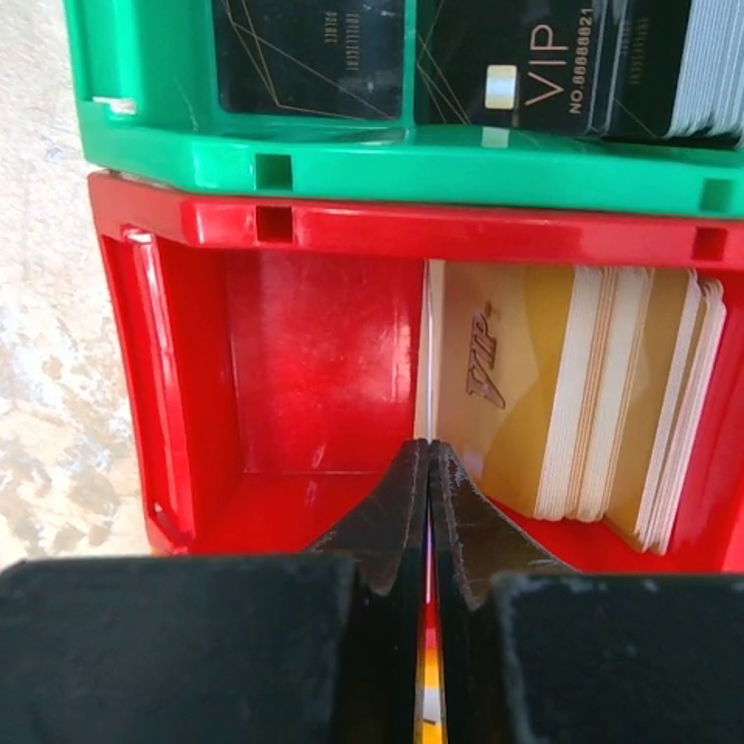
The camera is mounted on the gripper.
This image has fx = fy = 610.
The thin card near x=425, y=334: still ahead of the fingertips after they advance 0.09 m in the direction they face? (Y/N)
N
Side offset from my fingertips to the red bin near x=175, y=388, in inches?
2.8 in to the left
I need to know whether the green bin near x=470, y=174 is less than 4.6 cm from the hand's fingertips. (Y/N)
N
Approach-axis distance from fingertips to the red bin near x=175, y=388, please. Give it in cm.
about 2.4 cm
